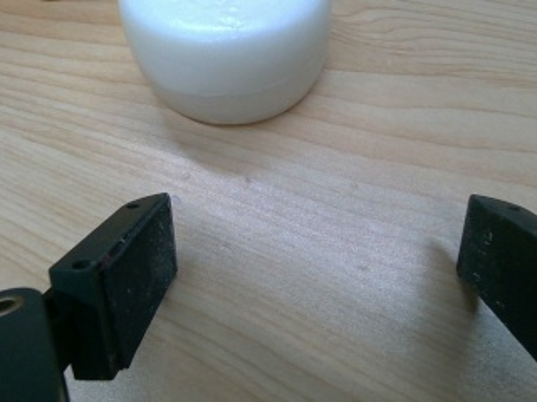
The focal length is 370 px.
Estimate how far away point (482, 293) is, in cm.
8.3
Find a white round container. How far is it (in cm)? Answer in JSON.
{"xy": [225, 51], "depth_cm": 9.8}
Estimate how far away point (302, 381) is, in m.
0.089
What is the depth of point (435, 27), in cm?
15.0
